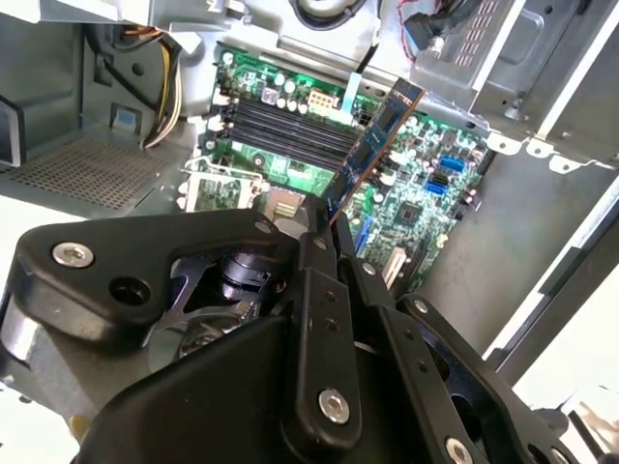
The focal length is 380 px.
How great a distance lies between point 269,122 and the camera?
0.315 meters

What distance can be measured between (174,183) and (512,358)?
0.885 ft

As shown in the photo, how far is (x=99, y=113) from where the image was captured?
329mm

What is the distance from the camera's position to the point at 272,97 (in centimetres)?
30.4

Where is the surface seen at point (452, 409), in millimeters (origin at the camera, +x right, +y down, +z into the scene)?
(28, 35, 74)

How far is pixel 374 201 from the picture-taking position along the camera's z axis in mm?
353

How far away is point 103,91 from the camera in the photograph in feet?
1.052

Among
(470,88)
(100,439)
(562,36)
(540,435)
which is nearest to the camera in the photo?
(100,439)

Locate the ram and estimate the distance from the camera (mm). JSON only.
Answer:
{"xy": [372, 146], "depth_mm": 144}

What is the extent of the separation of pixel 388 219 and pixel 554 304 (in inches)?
6.70

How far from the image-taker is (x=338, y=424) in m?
0.063

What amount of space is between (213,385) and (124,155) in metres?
0.275

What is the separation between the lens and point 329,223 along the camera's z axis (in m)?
0.150

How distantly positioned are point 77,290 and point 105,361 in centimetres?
1.3

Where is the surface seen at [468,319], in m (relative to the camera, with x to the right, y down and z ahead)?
(0.130, 0.072, 0.310)

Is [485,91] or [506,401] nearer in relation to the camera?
[506,401]

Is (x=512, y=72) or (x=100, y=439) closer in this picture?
(x=100, y=439)

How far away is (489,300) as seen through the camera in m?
0.291
